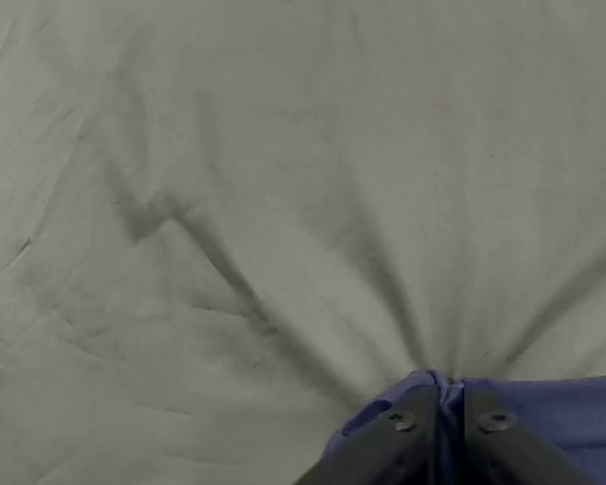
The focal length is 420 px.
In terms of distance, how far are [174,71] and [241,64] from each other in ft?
0.11

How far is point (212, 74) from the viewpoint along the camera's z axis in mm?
168

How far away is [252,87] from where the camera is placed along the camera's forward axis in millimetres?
158

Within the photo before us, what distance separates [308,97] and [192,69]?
6.3 centimetres

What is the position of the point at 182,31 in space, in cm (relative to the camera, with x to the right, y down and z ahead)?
(-6.8, -10.2, 19.3)

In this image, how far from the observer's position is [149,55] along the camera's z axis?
0.19 m

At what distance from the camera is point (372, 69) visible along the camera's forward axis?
14.7cm

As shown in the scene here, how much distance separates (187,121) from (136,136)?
0.02 metres

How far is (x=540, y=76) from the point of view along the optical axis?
0.437ft

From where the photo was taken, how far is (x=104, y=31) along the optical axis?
0.22m

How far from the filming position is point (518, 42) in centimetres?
14.0

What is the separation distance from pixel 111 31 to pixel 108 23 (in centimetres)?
1.4

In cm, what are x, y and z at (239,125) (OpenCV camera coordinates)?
(-2.5, -4.1, 14.9)

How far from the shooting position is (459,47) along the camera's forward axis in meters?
0.14

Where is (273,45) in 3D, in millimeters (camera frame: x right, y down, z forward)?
(-17, -83, 168)

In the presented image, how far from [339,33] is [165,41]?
92 millimetres

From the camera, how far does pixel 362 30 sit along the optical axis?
0.526 feet
